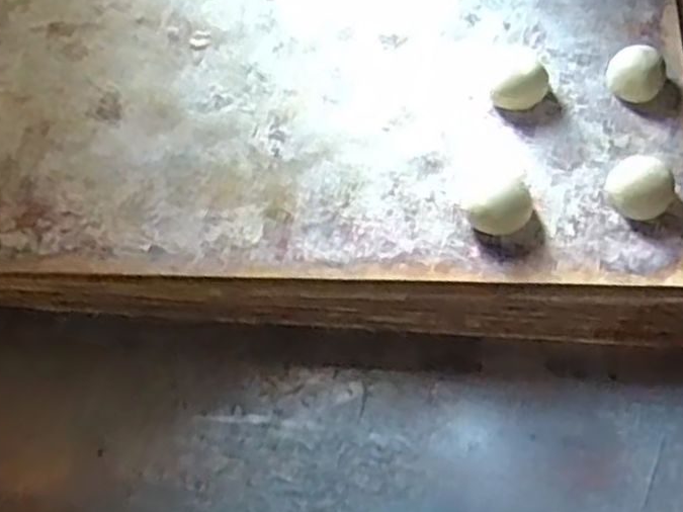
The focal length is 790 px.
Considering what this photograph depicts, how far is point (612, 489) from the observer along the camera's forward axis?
48.0cm

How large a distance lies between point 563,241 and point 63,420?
347 millimetres

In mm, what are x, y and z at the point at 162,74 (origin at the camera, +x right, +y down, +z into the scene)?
(-133, -141, 622)

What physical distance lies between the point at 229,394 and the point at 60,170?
0.662 feet

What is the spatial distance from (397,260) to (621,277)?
145mm

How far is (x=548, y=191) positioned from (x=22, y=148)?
38.1 cm

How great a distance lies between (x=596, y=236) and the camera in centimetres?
49.7

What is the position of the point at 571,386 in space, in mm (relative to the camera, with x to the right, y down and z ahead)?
(156, 86, 518)

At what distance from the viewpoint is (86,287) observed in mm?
557

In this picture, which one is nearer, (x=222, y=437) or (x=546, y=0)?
(x=222, y=437)

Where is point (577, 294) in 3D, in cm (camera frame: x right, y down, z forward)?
(15.3, 2.4, 49.1)

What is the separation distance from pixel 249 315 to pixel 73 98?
0.219m

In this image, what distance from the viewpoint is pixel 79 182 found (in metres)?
0.583

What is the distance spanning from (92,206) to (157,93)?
0.102 metres

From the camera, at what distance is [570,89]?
560 mm

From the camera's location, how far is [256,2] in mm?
650

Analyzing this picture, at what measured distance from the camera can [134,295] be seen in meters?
0.560

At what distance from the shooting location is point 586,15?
1.926 feet

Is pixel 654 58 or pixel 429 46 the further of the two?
pixel 429 46

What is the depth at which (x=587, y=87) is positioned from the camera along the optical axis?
0.558 m
